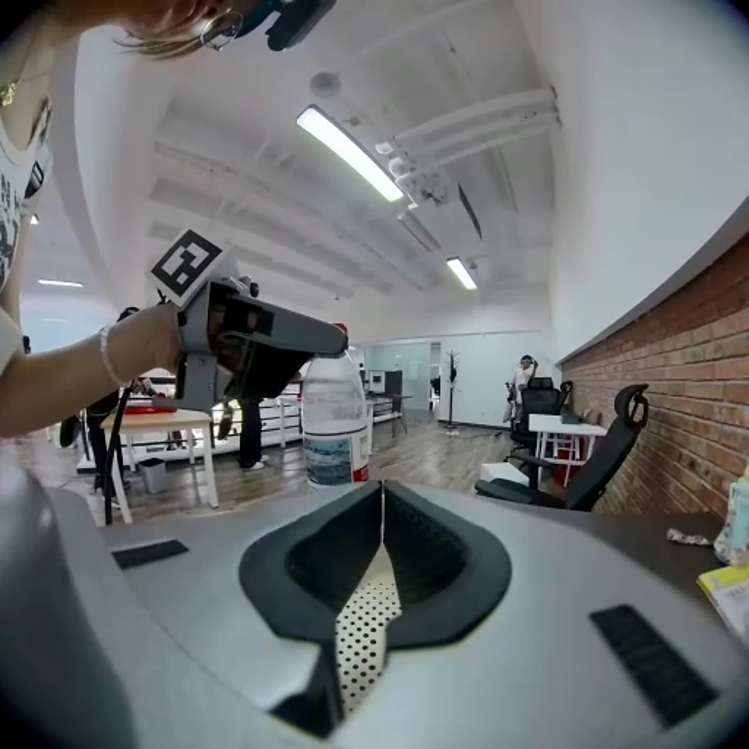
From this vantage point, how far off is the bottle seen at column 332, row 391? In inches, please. ~7.6 inches
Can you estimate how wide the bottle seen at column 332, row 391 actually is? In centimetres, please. ~6.0 centimetres
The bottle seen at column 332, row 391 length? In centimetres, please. ~11.4 centimetres
